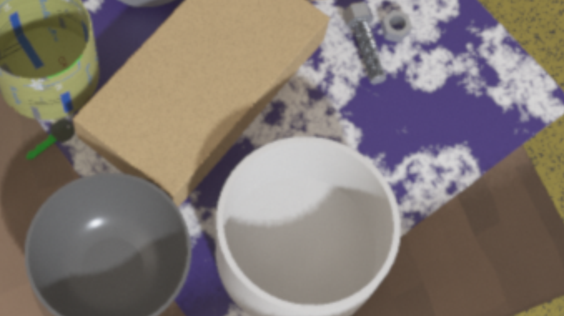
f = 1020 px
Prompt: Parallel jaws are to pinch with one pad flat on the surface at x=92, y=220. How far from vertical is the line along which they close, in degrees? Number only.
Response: 44

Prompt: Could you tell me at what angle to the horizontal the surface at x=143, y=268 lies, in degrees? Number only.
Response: 7

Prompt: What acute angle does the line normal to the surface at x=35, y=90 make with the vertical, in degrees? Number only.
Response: 90

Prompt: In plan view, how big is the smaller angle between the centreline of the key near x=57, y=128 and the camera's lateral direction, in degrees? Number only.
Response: 43

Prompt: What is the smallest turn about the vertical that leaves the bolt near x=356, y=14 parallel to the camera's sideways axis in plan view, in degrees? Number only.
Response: 75

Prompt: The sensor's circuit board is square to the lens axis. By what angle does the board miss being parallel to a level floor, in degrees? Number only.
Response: 22

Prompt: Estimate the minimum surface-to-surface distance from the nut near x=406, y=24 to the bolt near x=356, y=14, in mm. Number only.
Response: 8

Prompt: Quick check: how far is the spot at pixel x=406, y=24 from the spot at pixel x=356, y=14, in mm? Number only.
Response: 52

